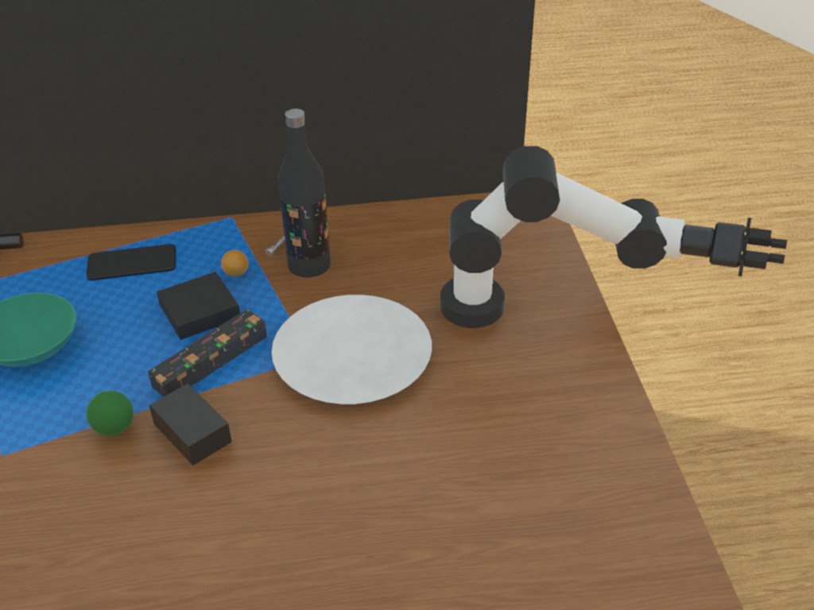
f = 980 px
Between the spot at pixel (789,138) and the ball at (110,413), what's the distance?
roughly 3.01 m
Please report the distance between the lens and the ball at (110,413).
roughly 1.39 m
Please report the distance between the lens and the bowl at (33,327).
roughly 1.61 m
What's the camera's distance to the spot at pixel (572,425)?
roughly 1.44 m
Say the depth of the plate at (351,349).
roughly 1.56 m
